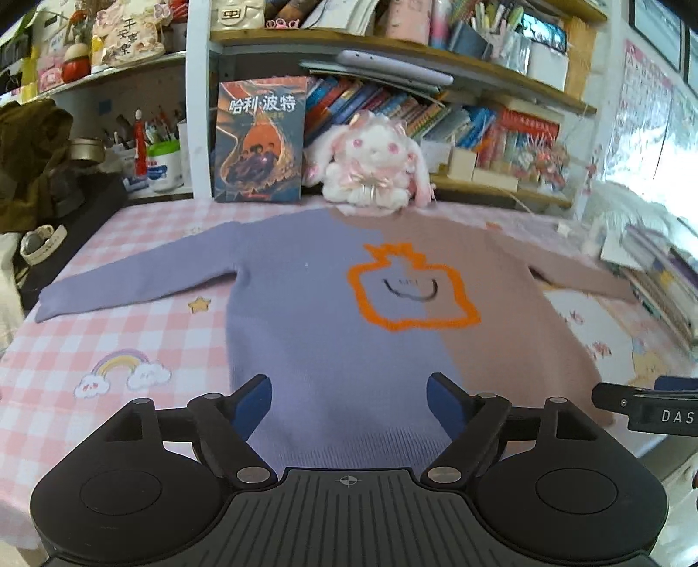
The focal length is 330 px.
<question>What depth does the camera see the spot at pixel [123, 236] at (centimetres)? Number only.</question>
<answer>42.3</answer>
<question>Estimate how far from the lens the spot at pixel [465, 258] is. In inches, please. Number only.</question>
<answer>16.9</answer>
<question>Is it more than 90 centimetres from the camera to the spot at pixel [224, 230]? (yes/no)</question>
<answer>No</answer>
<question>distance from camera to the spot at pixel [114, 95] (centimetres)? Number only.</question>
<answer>58.1</answer>
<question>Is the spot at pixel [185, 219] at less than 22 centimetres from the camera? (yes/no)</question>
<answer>No</answer>
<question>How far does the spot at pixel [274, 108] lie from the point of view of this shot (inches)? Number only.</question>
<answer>19.0</answer>
